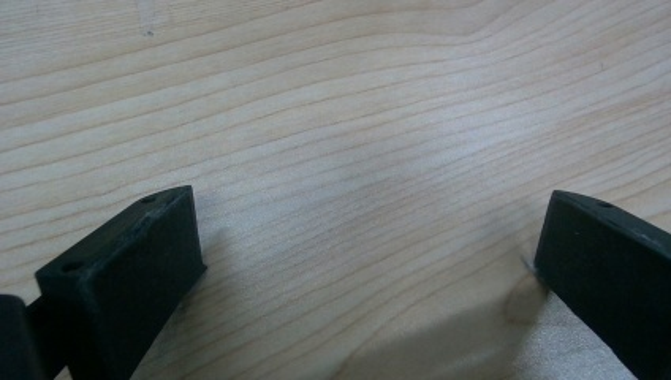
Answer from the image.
the surface at (377, 358) depth	0.090 m
the surface at (431, 336) distance from viewpoint	0.092 m
closer: the surface at (598, 307) or the surface at (421, 98)	the surface at (598, 307)
camera-to-surface at (60, 189) distance	0.108 m
